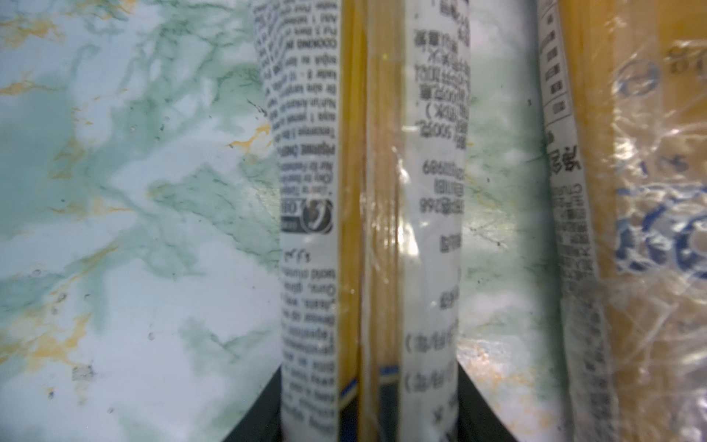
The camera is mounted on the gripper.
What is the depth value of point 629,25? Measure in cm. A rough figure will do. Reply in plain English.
The distance from the camera to point 629,25 comes out to 7 centimeters.
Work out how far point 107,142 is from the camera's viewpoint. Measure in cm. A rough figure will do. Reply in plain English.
In camera coordinates, point 107,142 has a depth of 10 centimeters.
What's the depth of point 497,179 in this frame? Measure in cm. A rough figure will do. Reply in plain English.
Point 497,179 appears at a camera distance of 10 centimeters.
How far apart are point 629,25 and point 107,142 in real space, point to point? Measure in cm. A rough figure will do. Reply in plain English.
Straight-line distance, point 629,25 to point 107,142: 19 centimeters.
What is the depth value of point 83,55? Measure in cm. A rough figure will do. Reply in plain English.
The picture puts point 83,55 at a depth of 10 centimeters.
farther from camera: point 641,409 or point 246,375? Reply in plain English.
Depth comparison of point 641,409 and point 246,375: the farther is point 246,375.
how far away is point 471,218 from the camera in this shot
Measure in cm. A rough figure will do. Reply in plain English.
Point 471,218 lies at roughly 10 centimeters from the camera.
